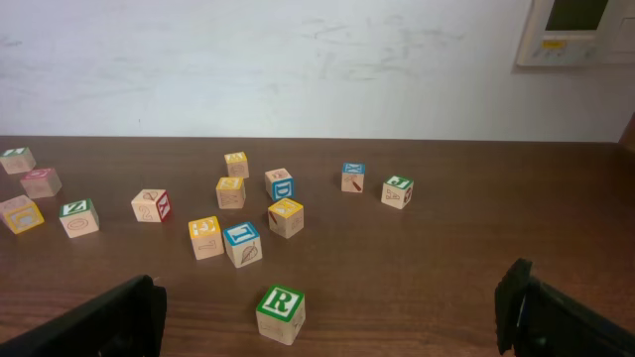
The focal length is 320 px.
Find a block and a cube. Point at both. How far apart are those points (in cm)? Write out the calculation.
Block: pixel (281, 311), depth ~ 25.1 cm
Cube: pixel (285, 212), depth ~ 36.4 cm
Difference in the image plane ~ 6.6 cm
Depth difference = 36.4 - 25.1 = 11.3 cm
Total distance = sqrt(difference in the image plane**2 + depth difference**2) = sqrt(6.6**2 + 11.3**2) = 13.1 cm
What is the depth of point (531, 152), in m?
0.578
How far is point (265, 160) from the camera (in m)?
0.544
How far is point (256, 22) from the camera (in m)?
0.525
